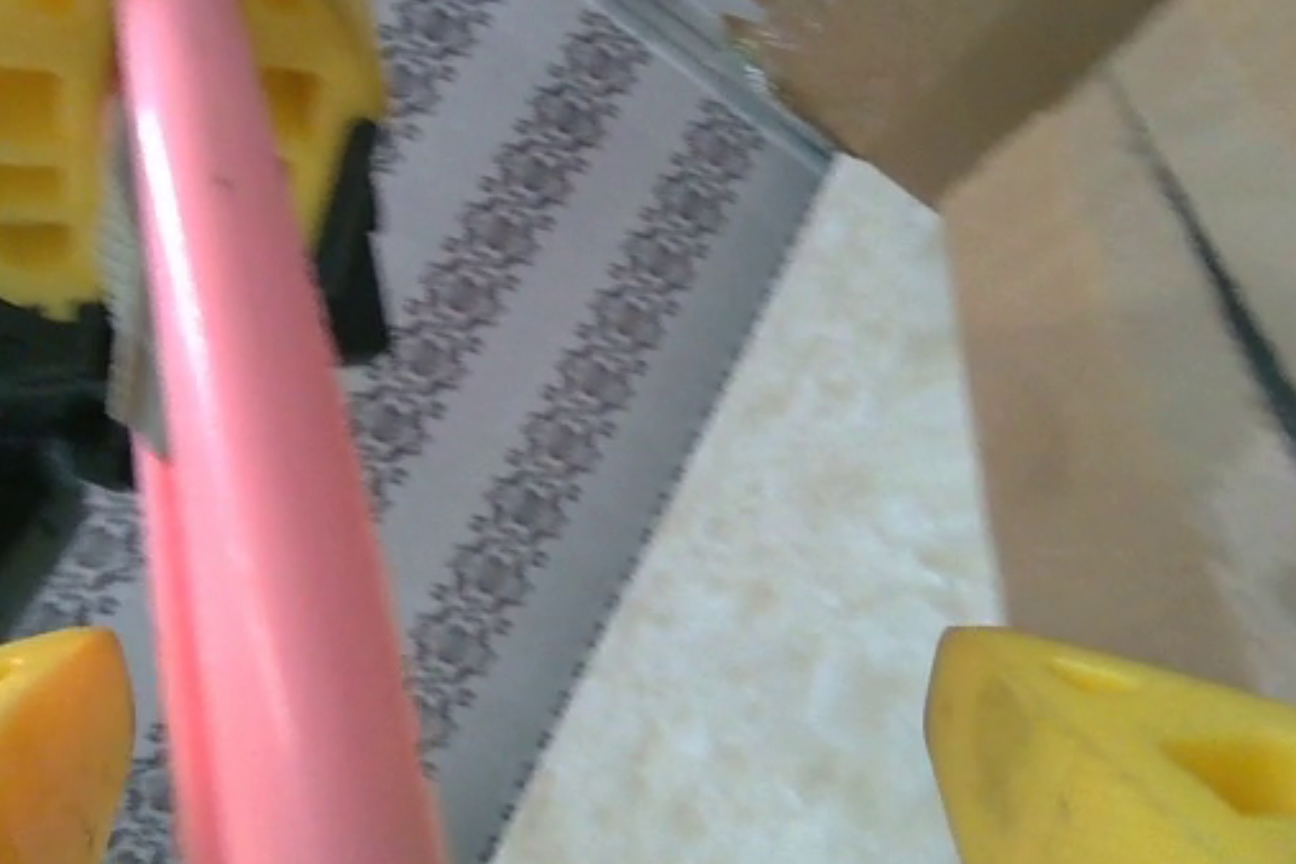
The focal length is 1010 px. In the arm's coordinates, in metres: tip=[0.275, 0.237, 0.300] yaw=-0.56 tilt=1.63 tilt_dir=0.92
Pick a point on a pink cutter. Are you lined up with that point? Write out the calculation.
Pink cutter: pixel (305, 798)
Going straight down, the gripper lands at: (531, 679)
Offset right in the image ≈ 0.003 m
Offset up in the image ≈ -0.028 m
Image right, in the arm's axes = (cos(yaw), sin(yaw)) = (cos(-0.56), sin(-0.56)) = (0.847, -0.531)
Image up, in the arm's axes = (-sin(yaw), cos(yaw)) = (0.531, 0.847)
Move = offset right · image right + offset up · image up = 0.003 · (0.847, -0.531) + (-0.028) · (0.531, 0.847) = (-0.012, -0.025) m
Goal = tip + move = (0.275, 0.237) + (-0.012, -0.025) = (0.263, 0.212) m
Length of the move = √((-0.012)² + (-0.025)²) = 0.028 m
Lined up (within 0.02 m)? 0.028 ≥ 0.02, so no
